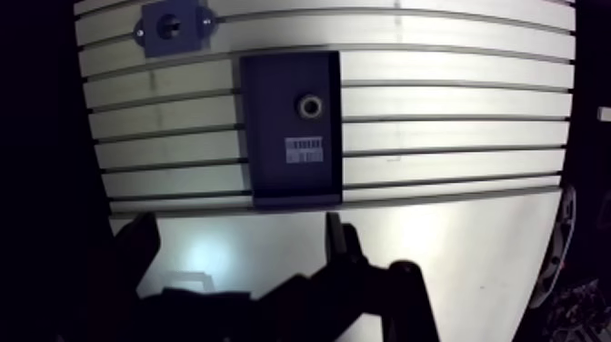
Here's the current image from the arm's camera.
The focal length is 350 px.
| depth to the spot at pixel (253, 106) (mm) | 460 |
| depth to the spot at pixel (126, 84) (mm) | 448 |
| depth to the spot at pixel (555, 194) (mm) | 505 |
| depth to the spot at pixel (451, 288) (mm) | 574 |
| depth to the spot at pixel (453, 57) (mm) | 437 |
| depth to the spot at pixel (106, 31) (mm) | 416 |
